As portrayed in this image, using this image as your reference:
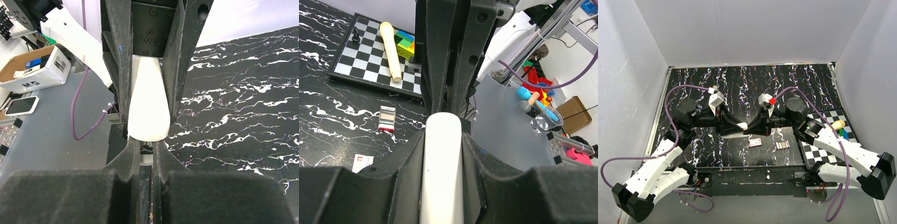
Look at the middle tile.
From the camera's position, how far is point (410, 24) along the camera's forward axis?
708 mm

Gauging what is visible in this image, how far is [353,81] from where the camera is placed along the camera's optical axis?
48.5 centimetres

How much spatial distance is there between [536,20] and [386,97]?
0.43 metres

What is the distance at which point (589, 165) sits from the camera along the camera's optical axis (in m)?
0.78

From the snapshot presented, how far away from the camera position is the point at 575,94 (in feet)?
7.95

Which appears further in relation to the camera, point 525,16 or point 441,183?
point 525,16

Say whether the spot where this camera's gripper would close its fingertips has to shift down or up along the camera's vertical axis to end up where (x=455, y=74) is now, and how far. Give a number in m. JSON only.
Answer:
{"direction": "up", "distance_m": 0.052}

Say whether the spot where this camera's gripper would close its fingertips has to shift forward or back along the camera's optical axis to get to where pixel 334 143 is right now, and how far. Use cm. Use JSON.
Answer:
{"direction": "forward", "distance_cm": 24.8}

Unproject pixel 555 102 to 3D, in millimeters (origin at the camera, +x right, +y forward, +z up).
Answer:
(1630, 2683, 157)

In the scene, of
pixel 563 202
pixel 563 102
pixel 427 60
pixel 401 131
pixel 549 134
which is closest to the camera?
pixel 563 202

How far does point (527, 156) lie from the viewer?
0.65 metres

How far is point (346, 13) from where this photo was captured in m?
0.65

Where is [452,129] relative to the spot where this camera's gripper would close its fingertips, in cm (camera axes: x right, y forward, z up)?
(0.7, -1.5, 0.6)

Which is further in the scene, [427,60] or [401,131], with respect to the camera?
[401,131]

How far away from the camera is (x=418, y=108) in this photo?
55.3 centimetres

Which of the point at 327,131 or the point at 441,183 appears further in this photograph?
the point at 327,131

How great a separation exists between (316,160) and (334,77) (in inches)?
8.64

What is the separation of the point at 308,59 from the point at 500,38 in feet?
1.66

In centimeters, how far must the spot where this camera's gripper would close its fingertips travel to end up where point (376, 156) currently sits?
32.4

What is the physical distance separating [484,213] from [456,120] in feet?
0.25

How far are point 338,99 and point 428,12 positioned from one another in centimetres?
41.6

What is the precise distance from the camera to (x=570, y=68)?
261.8 centimetres

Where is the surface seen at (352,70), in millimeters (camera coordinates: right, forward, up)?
(-256, 499, 118)

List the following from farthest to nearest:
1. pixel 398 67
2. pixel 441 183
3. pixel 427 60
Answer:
pixel 398 67 → pixel 427 60 → pixel 441 183

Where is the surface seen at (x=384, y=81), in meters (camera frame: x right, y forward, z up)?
(-0.174, 0.527, 0.093)

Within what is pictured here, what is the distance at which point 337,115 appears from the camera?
17.14 inches

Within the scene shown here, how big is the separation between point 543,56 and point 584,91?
1.10 meters
